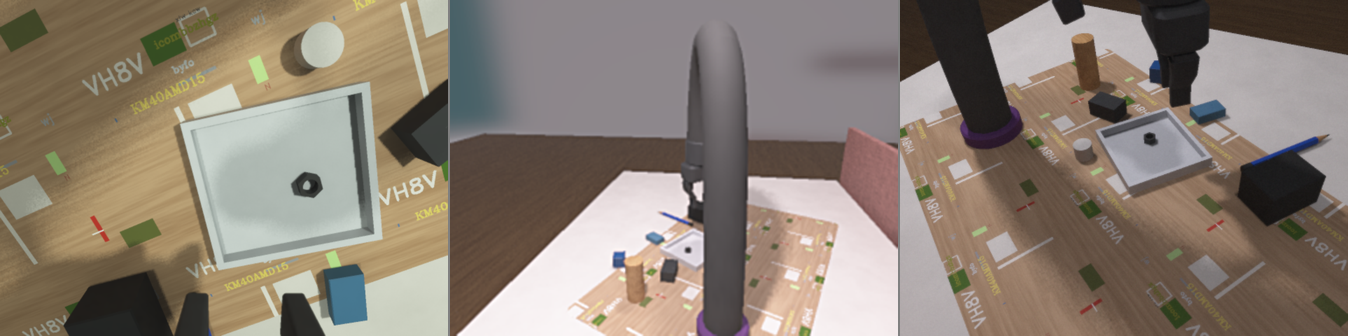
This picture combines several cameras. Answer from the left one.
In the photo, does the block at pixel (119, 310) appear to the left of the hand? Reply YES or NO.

YES

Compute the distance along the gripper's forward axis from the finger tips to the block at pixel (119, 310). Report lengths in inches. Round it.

3 inches

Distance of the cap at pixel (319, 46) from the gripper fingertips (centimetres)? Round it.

15 centimetres

